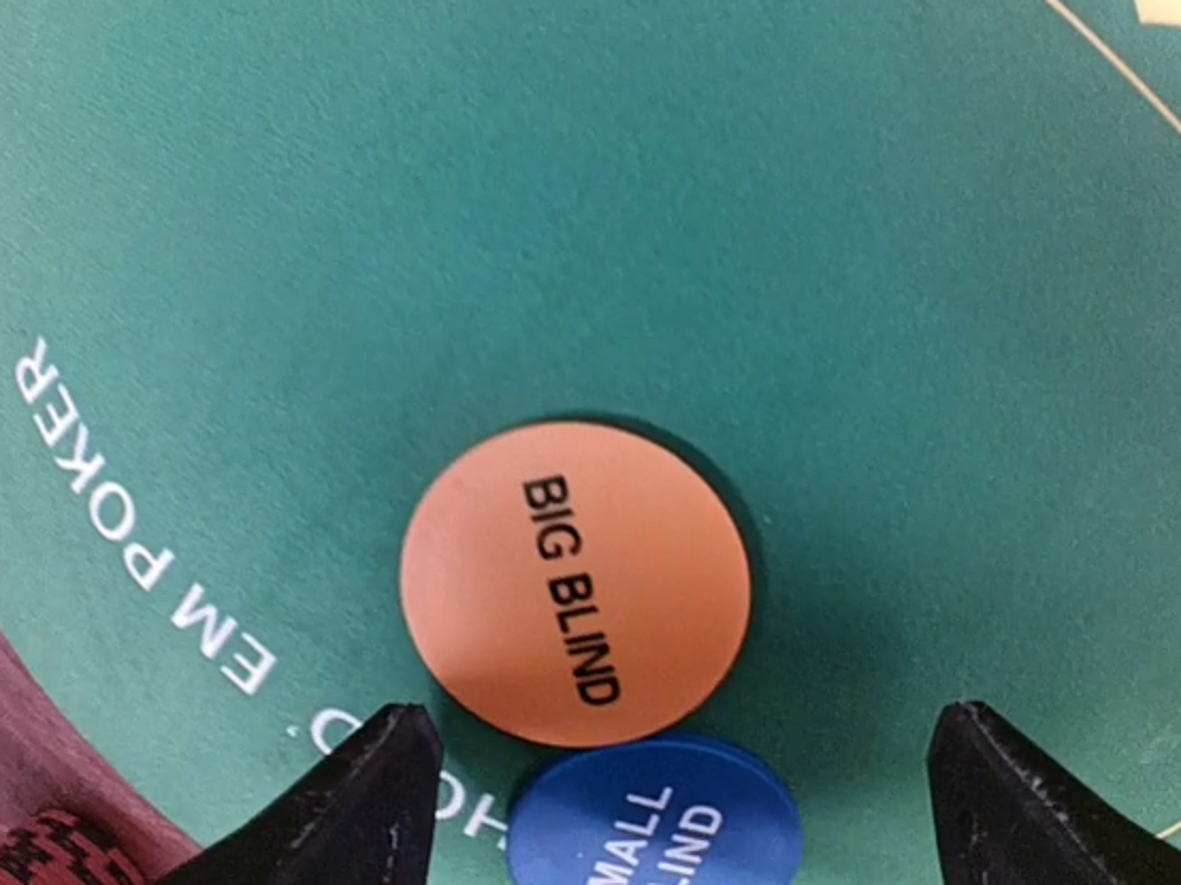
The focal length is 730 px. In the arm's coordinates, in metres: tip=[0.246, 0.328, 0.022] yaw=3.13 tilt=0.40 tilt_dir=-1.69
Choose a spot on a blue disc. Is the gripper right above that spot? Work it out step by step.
Blue disc: pixel (674, 809)
Where the gripper would land: (683, 736)
Gap right in the picture ~ -0.002 m
Gap up in the picture ~ -0.014 m
Picture right, in the arm's axes = (cos(yaw), sin(yaw)) = (cos(3.13), sin(3.13)) = (-1.000, 0.012)
Picture up, in the arm's axes = (-sin(yaw), cos(yaw)) = (-0.012, -1.000)
Move = gap right * picture right + gap up * picture up = -0.002 * (-1.000, 0.012) + (-0.014) * (-0.012, -1.000) = (0.002, 0.014) m
Goal = tip + move = (0.246, 0.328) + (0.002, 0.014) = (0.248, 0.342) m
Length of the move = sqrt(0.002**2 + 0.014**2) = 0.014 m
Lined up (within 0.02 m)? 0.014 < 0.02, so yes
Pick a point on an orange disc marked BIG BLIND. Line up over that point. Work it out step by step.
Orange disc marked BIG BLIND: pixel (580, 591)
Where the gripper would land: (683, 736)
Gap right in the picture ~ -0.014 m
Gap up in the picture ~ 0.024 m
Picture right, in the arm's axes = (cos(yaw), sin(yaw)) = (cos(3.13), sin(3.13)) = (-1.000, 0.012)
Picture up, in the arm's axes = (-sin(yaw), cos(yaw)) = (-0.012, -1.000)
Move = gap right * picture right + gap up * picture up = -0.014 * (-1.000, 0.012) + 0.024 * (-0.012, -1.000) = (0.014, -0.024) m
Goal = tip + move = (0.246, 0.328) + (0.014, -0.024) = (0.260, 0.304) m
Length of the move = sqrt(0.014**2 + (-0.024)**2) = 0.028 m
Already lined up (within 0.02 m)? 0.028 >= 0.02, so no
